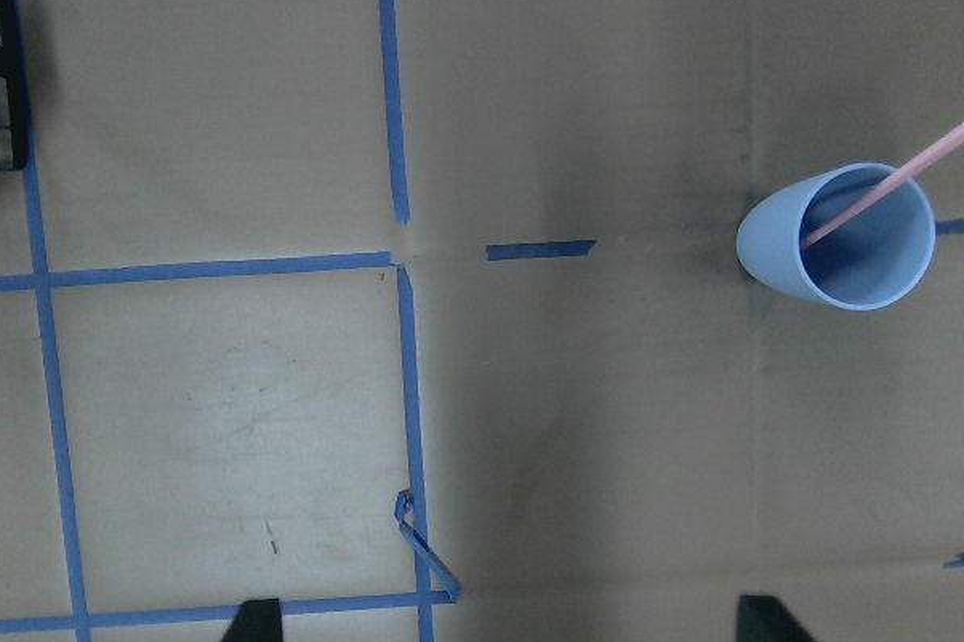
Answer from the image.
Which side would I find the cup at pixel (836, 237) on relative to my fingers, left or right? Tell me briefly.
Right for the cup at pixel (836, 237).
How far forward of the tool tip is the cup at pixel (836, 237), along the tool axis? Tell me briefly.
Roughly 32.7 centimeters.
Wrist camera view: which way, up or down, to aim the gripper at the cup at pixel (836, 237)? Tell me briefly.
Direction: up.
